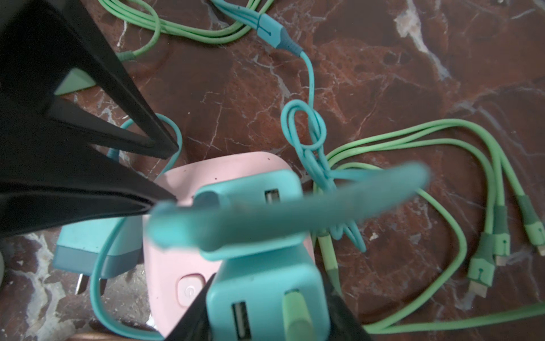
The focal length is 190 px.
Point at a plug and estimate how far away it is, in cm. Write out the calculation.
Location: (481, 269)
Endpoints: (476, 293), (488, 234)
Size in the image = sqrt((488 - 476)^2 + (293 - 234)^2) = 60 px
Actual size ≈ 3.8 cm
Distance from the camera = focal length * actual size / size in the image = 190 * 3.8 / 60 = 12.0 cm
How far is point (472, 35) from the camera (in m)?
0.158
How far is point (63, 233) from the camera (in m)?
0.119
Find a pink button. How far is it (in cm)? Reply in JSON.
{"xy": [192, 282], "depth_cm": 10.9}
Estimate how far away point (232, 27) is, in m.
0.159
